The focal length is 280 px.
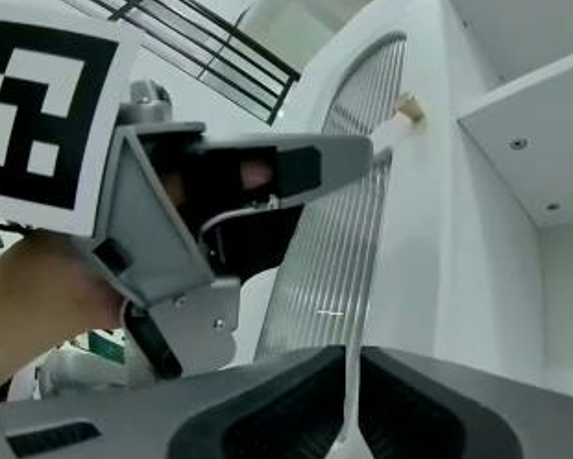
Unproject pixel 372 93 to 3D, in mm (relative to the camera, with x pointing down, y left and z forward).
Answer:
(-181, -108, 333)

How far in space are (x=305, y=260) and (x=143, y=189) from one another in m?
0.238

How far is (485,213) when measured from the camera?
0.184 meters

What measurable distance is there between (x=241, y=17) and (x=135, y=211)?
3572mm

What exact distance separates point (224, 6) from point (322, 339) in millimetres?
3481

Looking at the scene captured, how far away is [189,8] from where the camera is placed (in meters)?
2.174

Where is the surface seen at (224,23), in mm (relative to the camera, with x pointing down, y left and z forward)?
(-1902, 664, 2306)

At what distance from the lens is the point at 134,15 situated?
191.7 cm

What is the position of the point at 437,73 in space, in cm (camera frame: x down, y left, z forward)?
(-15.3, -14.0, 22.1)

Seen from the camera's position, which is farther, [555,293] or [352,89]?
[352,89]

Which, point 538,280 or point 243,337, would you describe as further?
point 243,337

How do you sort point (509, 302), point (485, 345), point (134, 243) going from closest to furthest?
1. point (134, 243)
2. point (485, 345)
3. point (509, 302)

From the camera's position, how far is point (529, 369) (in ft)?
0.618

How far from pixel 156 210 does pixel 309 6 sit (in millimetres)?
3938

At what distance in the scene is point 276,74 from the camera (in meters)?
2.515

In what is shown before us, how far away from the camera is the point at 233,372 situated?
86 mm

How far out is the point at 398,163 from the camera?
0.721 feet

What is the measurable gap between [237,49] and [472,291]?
2841 mm

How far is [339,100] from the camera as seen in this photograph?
432 millimetres

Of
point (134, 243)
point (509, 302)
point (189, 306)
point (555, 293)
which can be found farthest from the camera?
point (555, 293)

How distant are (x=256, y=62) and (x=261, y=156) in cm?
278.7

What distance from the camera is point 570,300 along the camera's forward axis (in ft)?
0.716

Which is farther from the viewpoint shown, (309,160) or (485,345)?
(485,345)
